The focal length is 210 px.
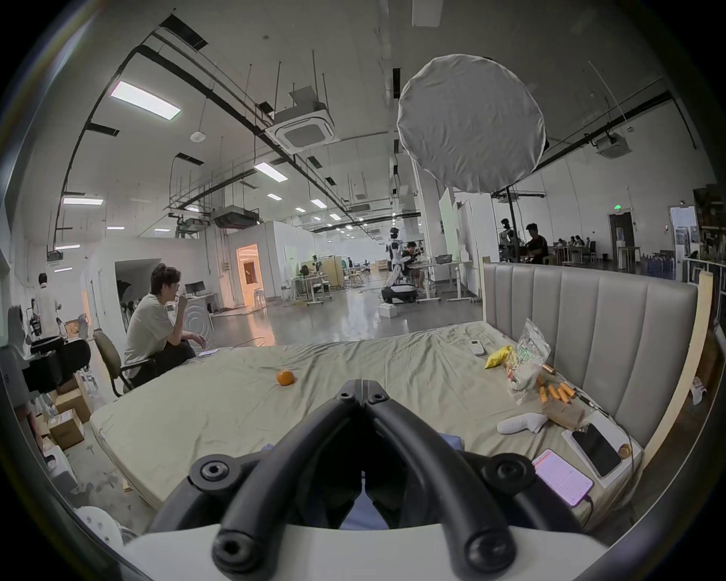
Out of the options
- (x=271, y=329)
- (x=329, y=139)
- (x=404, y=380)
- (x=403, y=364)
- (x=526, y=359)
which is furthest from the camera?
(x=271, y=329)

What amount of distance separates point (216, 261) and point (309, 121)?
6.134 metres

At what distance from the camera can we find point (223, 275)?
6.742 m

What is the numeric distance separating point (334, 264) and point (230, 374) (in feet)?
20.628

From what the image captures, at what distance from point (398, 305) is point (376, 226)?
3.919 m

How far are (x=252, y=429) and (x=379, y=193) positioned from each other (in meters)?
8.023

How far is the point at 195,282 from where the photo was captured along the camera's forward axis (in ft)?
19.822

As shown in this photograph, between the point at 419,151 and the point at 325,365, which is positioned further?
the point at 419,151

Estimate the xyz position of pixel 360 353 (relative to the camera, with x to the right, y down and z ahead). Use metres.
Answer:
(-0.014, 0.314, 1.043)

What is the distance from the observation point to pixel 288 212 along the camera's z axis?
753.6 centimetres

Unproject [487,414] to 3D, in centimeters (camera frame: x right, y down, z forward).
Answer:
(33.8, 33.7, 45.7)

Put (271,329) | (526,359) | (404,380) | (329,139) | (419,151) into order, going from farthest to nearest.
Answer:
1. (271,329)
2. (329,139)
3. (419,151)
4. (404,380)
5. (526,359)

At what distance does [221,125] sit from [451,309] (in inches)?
268.83

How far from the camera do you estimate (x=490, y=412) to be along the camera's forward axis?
1.514ft

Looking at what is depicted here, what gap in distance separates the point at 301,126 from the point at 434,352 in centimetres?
358.5

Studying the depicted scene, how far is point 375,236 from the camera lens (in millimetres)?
7126

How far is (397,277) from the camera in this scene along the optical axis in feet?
14.221

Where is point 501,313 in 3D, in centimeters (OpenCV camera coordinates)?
(68.4, 11.4, 92.1)

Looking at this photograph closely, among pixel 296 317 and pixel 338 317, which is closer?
pixel 338 317

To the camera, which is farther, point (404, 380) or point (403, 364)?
point (403, 364)

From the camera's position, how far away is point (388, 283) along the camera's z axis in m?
4.355

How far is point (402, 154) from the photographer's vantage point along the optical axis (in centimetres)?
623.7

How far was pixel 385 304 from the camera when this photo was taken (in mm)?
3628
